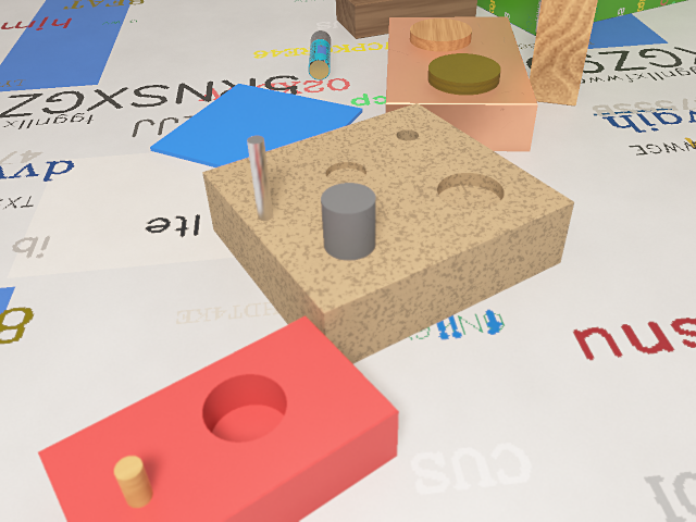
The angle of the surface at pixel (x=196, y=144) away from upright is 90 degrees.
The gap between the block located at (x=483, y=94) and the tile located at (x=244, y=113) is 14 mm.
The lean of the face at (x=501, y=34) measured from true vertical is 90 degrees.
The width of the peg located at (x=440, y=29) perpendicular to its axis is 37 mm.
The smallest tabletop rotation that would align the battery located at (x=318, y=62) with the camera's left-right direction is 90 degrees.
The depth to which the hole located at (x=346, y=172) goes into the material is 3 mm.
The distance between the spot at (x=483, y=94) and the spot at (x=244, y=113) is 140 mm.
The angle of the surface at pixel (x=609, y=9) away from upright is 0 degrees.
